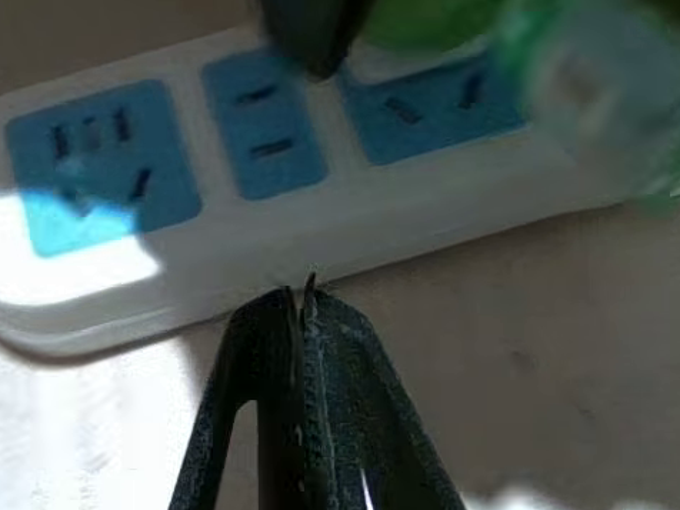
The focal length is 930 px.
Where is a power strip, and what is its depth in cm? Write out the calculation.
Position in the image: (177, 180)
Edge pixels: (216, 34), (288, 284)
Apparent size = sqrt((288 - 216)^2 + (284 - 34)^2) = 260 px
Actual size ≈ 5.4 cm
Distance = focal length * actual size / apparent size = 930 * 5.4 / 260 = 19.3 cm
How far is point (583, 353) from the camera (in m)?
0.191
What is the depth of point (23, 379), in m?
0.201
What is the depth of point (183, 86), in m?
0.191
